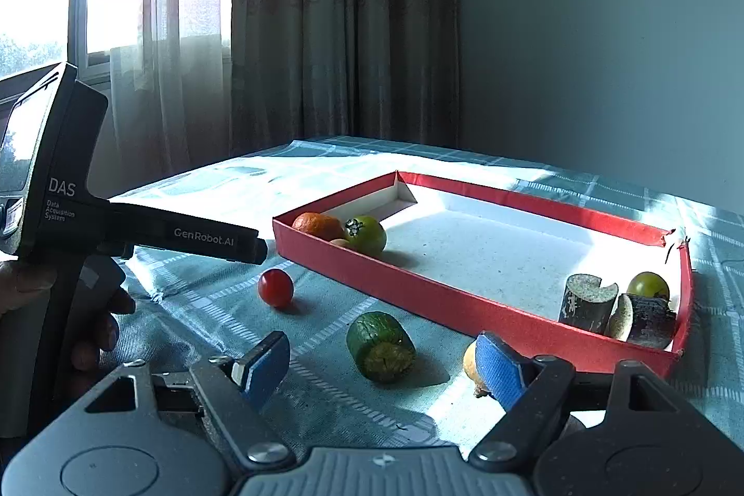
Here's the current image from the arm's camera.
If the green fruit @ <379, 345> slid steadily rightward across the picture while the cut cylinder @ <587, 305> stayed put, would their side-to-side gap shrink at first? -> yes
From the camera's viewpoint, would 'go left of the tomato @ <275, 287>' be a good hint for finding the cut cylinder @ <587, 305>? -> no
